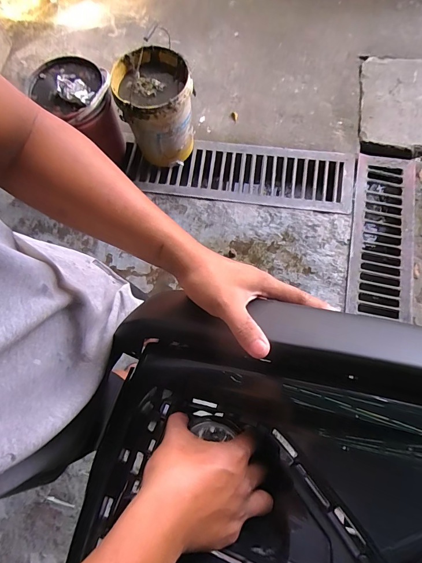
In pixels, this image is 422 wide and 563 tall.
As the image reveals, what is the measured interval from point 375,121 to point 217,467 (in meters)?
1.806

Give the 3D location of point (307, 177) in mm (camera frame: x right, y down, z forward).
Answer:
(465, -501, 1608)

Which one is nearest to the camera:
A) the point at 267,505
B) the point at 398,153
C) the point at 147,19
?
the point at 267,505

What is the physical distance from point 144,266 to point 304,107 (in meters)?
1.143

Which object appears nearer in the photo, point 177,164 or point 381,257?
point 381,257

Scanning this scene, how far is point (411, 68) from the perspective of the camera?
1.708 metres

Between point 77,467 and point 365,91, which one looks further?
point 365,91

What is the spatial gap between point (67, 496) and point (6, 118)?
1358 millimetres

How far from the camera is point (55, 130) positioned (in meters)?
0.343

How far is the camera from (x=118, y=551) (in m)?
0.250

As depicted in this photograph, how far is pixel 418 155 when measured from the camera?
158.5 cm

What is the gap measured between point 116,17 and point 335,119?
1.599 m

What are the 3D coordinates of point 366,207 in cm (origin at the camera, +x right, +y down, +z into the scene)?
(71.7, -34.2, 153.1)

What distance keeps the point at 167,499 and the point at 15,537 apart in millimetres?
1340

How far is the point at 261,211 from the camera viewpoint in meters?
1.506

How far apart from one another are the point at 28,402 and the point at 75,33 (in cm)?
251.8

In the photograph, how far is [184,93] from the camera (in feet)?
4.224

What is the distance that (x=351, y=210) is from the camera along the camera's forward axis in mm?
1481

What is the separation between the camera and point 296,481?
12.71 inches

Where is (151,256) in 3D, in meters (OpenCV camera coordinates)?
(-0.066, -0.027, 0.368)

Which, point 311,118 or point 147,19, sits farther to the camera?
point 147,19

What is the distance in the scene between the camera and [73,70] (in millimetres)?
1392

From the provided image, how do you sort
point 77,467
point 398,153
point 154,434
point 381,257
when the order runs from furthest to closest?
point 398,153 > point 381,257 > point 77,467 > point 154,434
